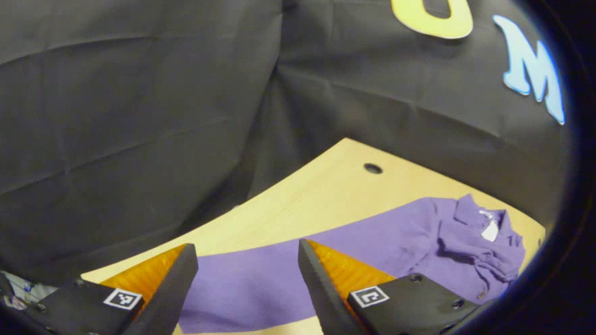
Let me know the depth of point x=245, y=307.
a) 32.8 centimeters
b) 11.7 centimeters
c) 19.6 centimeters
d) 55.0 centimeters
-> c)
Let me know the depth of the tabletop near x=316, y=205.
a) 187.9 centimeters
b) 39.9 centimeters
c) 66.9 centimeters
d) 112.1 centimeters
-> b)
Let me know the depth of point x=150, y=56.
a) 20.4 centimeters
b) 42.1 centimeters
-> b)
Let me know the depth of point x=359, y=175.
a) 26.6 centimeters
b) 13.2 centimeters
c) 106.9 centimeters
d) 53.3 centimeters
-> d)
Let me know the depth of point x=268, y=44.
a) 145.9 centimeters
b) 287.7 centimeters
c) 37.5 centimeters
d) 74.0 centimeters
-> d)
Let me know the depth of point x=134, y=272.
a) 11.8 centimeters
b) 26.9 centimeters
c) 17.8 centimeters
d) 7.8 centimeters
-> d)
